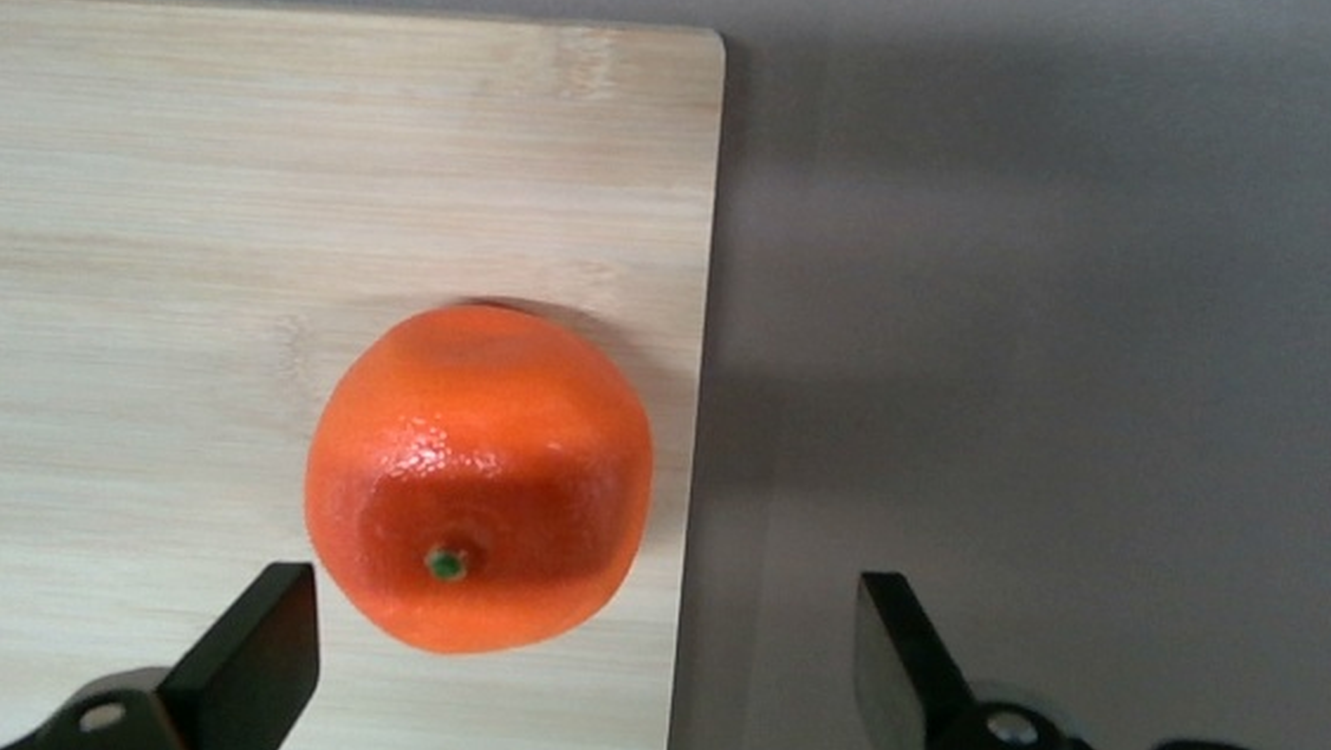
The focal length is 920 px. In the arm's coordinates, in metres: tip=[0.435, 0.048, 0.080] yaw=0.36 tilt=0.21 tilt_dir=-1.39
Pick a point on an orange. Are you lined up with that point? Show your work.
Orange: pixel (478, 472)
Where the gripper would land: (600, 539)
Error right in the image ≈ -0.023 m
Error up in the image ≈ 0.018 m
Image right, in the arm's axes = (cos(yaw), sin(yaw)) = (cos(0.36), sin(0.36)) = (0.936, 0.352)
Image up, in the arm's axes = (-sin(yaw), cos(yaw)) = (-0.352, 0.936)
Move = error right × image right + error up × image up = -0.023 × (0.936, 0.352) + 0.018 × (-0.352, 0.936) = (-0.028, 0.009) m
Goal = tip + move = (0.435, 0.048) + (-0.028, 0.009) = (0.407, 0.057) m
Length of the move = √((-0.028)² + 0.009²) = 0.029 m
Lined up (within 0.02 m)? 0.029 ≥ 0.02, so no
